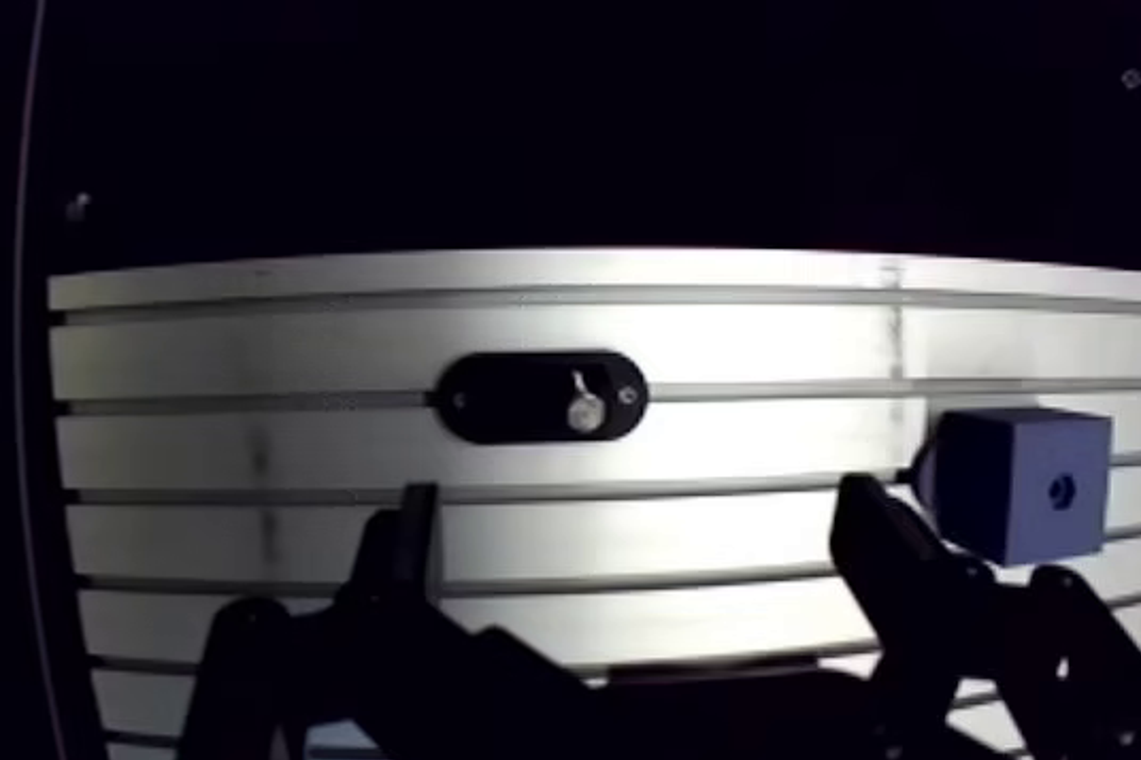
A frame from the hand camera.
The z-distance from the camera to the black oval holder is 0.40 m.
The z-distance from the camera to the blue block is 0.35 m.
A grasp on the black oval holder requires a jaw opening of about 0.04 m.
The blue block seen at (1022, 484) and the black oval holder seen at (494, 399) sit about 0.28 m from each other.
